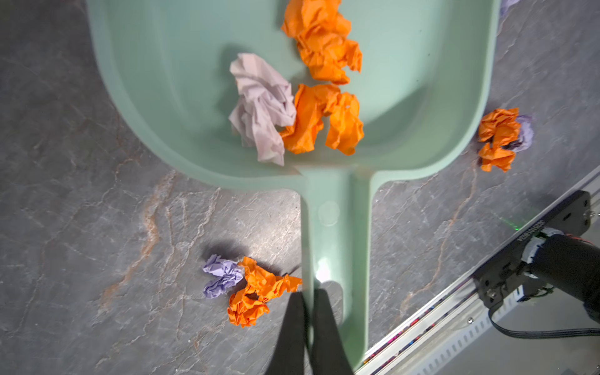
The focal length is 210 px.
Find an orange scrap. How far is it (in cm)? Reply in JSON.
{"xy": [315, 24], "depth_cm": 8.8}
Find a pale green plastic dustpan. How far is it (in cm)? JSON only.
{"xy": [167, 46], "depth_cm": 8.3}
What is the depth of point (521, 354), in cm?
37.8
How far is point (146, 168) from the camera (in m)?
0.156
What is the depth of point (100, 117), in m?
0.142
